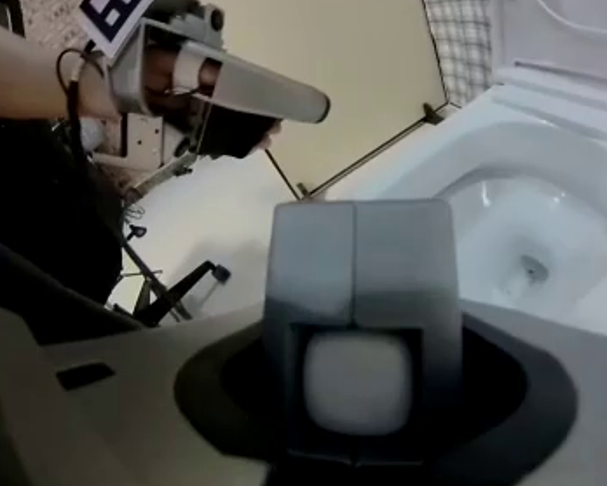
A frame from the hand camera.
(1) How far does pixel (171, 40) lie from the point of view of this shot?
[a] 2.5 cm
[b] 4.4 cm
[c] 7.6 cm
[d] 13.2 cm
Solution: [d]
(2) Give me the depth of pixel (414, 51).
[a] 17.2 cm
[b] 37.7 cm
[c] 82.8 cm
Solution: [c]
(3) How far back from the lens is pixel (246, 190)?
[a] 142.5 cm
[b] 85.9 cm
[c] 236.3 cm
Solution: [a]
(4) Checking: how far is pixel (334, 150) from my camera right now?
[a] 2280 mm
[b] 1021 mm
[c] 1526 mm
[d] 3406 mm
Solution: [b]
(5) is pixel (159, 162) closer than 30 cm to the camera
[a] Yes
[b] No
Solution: [a]
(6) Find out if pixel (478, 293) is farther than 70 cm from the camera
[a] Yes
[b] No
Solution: [b]
